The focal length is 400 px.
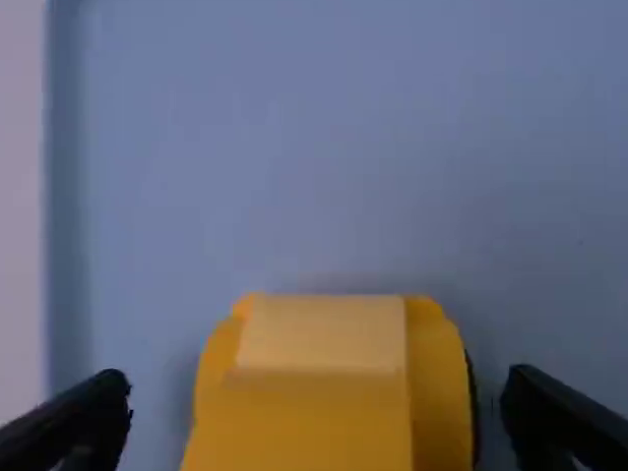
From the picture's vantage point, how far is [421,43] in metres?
0.132

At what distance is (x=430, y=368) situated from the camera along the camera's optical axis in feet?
0.261

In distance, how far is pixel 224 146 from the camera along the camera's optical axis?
0.448ft

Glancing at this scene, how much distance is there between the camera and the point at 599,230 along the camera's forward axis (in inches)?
4.22

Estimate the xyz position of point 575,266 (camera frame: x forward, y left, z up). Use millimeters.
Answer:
(106, -71, -8)

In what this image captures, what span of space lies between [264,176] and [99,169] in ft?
0.208

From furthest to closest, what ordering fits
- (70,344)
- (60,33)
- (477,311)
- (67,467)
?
(60,33)
(70,344)
(477,311)
(67,467)

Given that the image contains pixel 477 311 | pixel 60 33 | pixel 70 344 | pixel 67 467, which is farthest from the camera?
pixel 60 33

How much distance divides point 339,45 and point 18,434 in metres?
0.135

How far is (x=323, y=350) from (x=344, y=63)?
9.9 centimetres

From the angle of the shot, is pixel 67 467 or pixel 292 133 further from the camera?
pixel 292 133

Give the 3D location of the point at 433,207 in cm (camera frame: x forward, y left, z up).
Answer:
(11.8, -3.5, 0.8)

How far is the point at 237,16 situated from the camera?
0.490 feet

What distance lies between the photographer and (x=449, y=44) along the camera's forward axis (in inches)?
5.11

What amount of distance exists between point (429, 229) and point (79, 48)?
0.491 ft

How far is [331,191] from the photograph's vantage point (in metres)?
0.125

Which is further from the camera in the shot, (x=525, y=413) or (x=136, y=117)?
(x=136, y=117)

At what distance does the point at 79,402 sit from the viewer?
0.076 metres

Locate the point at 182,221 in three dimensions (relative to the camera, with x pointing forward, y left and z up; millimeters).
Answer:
(133, 44, 5)

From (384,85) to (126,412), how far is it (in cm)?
12.0

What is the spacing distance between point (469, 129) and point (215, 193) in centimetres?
8.3

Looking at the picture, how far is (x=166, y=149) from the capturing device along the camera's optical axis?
5.54 inches
